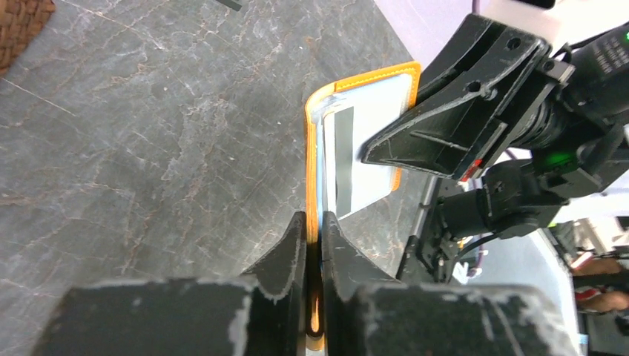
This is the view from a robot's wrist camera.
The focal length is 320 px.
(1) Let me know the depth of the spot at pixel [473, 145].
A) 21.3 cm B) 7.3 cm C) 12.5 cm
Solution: A
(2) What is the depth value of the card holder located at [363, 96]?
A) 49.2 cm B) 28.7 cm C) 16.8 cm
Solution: C
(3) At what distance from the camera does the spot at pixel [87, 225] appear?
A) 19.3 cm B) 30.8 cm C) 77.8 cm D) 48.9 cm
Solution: A
